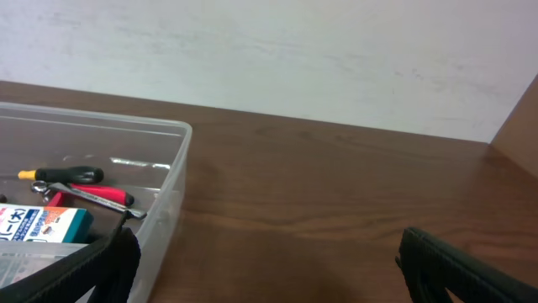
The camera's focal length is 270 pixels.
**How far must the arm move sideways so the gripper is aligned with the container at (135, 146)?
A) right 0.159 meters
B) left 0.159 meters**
B

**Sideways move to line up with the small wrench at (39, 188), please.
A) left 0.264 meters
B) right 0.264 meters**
A

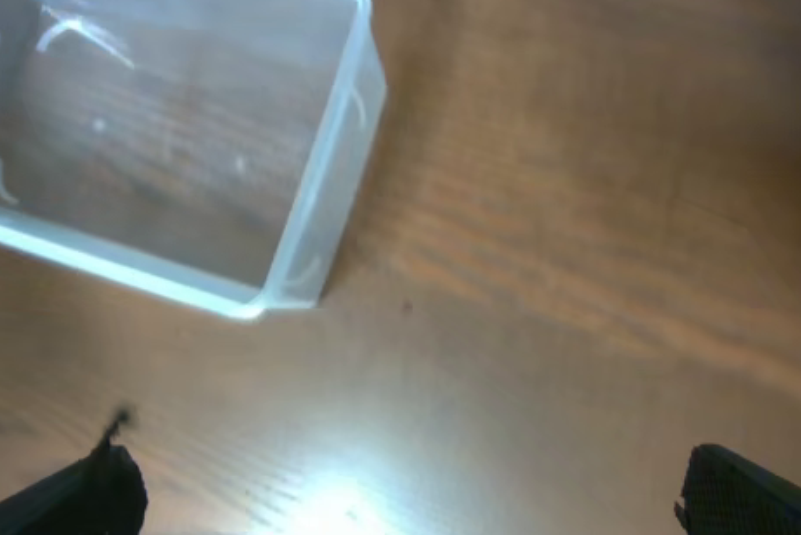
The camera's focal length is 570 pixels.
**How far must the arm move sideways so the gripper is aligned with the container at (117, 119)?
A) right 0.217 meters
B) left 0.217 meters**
B

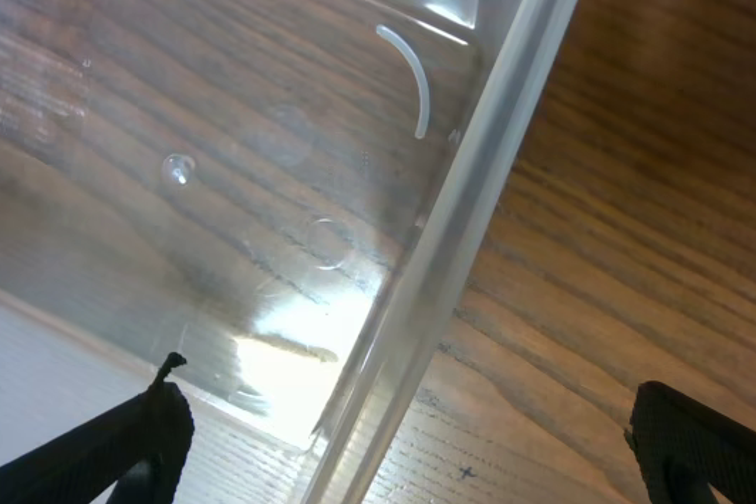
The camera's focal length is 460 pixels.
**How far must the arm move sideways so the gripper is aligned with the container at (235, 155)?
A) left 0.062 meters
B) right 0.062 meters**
A

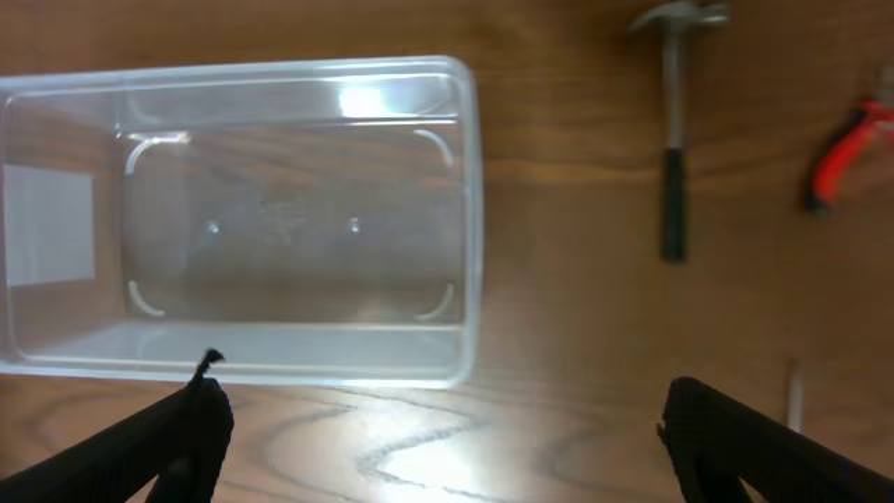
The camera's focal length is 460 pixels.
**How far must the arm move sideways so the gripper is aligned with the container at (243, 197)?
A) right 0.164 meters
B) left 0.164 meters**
B

